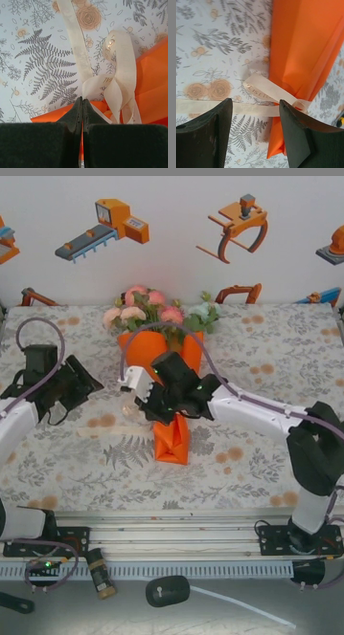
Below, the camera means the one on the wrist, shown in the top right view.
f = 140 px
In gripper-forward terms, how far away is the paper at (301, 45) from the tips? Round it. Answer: 13 cm.
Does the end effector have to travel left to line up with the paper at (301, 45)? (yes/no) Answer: No
